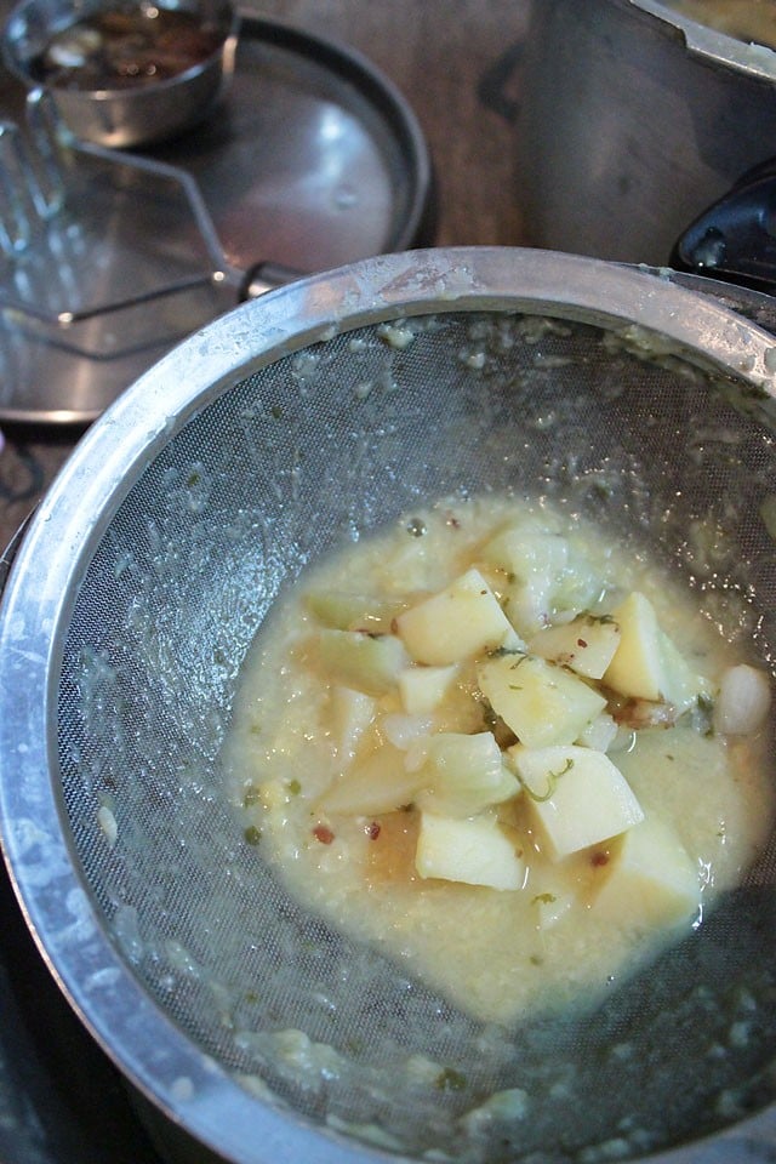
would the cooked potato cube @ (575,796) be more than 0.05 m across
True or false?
false
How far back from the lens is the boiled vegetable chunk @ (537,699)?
about 0.340 m
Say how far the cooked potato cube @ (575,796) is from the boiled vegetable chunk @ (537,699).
about 0.023 m
